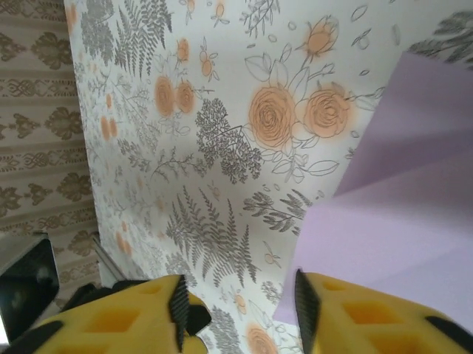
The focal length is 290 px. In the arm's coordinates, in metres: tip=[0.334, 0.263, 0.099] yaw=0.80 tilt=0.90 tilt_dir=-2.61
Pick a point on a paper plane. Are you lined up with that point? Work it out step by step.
Paper plane: pixel (399, 206)
Spot straight below the gripper: (372, 218)
Gap right in the image: about 0.012 m
Gap up in the image: about 0.009 m
Image right, in the arm's axes = (cos(yaw), sin(yaw)) = (cos(0.80), sin(0.80)) = (0.697, 0.717)
Image up, in the arm's axes = (-sin(yaw), cos(yaw)) = (-0.717, 0.697)
Move = gap right * image right + gap up * image up = 0.012 * (0.697, 0.717) + 0.009 * (-0.717, 0.697) = (0.002, 0.015) m
Goal = tip + move = (0.334, 0.263) + (0.002, 0.015) = (0.336, 0.278) m
Length of the move = sqrt(0.002^2 + 0.015^2) = 0.015 m
Lined up (within 0.02 m)? 0.015 < 0.02, so yes
